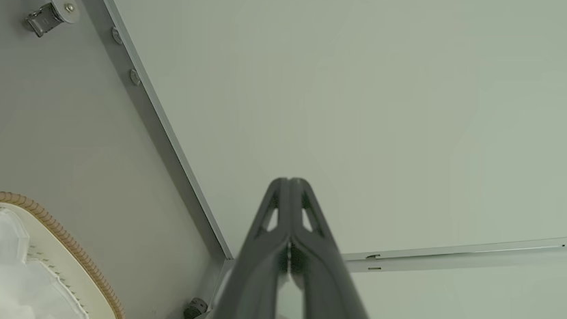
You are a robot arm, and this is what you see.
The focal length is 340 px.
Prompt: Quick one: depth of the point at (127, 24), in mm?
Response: 656 millimetres

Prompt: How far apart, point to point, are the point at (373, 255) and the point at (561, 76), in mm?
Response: 560 millimetres

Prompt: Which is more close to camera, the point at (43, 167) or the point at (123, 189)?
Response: the point at (43, 167)

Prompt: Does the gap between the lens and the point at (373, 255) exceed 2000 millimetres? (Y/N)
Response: N

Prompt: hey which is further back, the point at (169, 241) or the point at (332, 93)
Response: the point at (169, 241)

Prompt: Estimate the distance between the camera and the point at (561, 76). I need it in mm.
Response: 576 millimetres

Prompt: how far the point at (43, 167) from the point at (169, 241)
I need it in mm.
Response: 362 millimetres

